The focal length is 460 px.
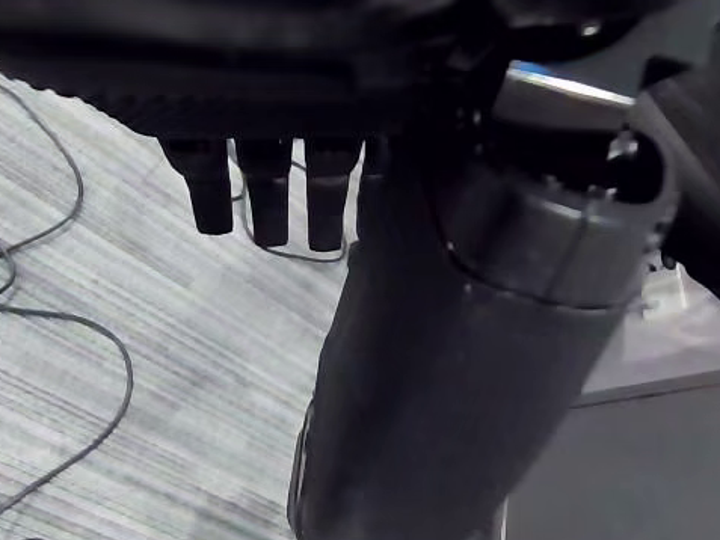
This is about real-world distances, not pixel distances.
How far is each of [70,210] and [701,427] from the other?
80.4 cm

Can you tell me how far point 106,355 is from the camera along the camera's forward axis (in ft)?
1.957

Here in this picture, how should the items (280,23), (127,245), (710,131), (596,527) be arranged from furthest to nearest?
(127,245), (710,131), (596,527), (280,23)

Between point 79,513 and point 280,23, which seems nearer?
point 280,23

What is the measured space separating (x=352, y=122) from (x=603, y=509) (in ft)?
1.748

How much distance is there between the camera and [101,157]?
2.309ft

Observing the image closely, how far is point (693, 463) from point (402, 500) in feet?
1.570

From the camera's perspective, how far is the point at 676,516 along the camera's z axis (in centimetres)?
41.1

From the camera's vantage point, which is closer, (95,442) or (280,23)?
(280,23)

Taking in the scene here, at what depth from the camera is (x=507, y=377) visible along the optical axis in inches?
2.54

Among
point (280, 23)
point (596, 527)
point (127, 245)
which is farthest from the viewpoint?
point (127, 245)

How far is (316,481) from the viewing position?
80 millimetres

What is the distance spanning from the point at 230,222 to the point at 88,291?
56.7 centimetres

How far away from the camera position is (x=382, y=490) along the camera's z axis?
76 millimetres

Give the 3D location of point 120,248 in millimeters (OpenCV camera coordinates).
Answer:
(-360, -33, 663)

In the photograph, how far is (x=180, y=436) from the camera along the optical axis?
0.613m

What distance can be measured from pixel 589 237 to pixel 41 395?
0.662 metres

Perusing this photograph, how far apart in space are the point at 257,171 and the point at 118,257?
624mm

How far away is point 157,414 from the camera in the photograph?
607 millimetres

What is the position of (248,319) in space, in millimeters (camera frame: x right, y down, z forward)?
(-188, 82, 747)

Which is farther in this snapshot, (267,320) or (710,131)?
(267,320)

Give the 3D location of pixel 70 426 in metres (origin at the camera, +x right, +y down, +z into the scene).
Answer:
(-0.362, 0.195, 0.543)

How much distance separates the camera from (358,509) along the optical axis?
7.8cm
